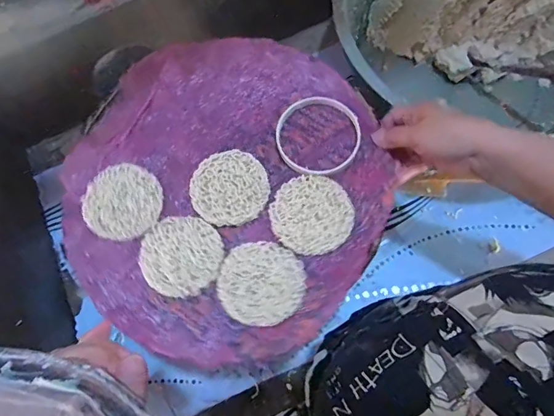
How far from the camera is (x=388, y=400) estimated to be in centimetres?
29.6

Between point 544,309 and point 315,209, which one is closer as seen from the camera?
point 544,309

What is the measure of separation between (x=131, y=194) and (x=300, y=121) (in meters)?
0.197

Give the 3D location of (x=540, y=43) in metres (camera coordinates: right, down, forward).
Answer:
(0.412, -0.258, 0.670)

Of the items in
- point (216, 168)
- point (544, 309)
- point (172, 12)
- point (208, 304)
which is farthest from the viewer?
point (172, 12)

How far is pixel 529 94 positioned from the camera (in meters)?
0.681

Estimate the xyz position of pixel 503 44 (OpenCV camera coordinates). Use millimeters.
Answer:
(368, -266, 695)

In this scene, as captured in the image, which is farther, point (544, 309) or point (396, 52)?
point (396, 52)

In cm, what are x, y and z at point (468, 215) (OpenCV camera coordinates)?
(28.1, 1.1, 62.6)

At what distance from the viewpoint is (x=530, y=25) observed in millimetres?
660

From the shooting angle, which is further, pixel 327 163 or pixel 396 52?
pixel 396 52

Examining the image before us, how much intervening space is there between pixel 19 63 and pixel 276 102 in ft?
1.452

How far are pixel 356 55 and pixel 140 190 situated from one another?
1.009 feet

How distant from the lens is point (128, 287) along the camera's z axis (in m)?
0.420

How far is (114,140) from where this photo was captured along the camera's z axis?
47.5 cm

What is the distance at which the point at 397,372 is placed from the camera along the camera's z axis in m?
0.312

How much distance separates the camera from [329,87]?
0.466 meters

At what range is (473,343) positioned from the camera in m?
0.296

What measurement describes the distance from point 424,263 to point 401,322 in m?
0.272

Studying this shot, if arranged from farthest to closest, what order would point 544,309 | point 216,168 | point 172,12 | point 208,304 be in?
point 172,12, point 216,168, point 208,304, point 544,309

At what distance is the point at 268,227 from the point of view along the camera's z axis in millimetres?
430

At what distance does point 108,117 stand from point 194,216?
0.160 metres

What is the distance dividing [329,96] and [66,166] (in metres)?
0.292
